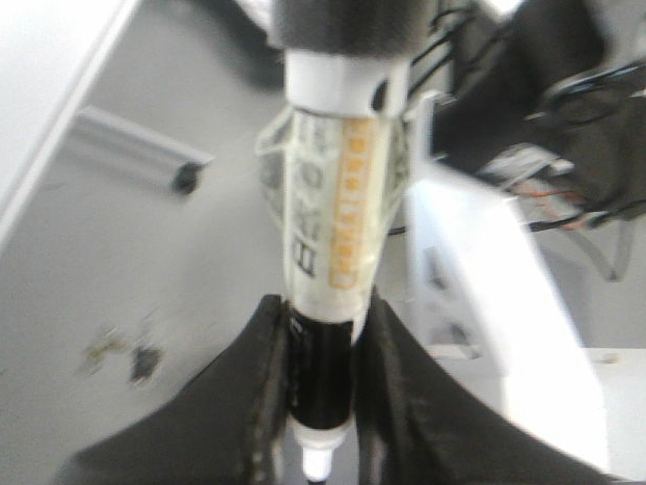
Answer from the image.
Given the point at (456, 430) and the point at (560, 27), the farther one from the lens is the point at (560, 27).
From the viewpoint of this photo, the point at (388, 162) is 0.088 m away.
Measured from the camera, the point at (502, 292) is 0.495 m away.
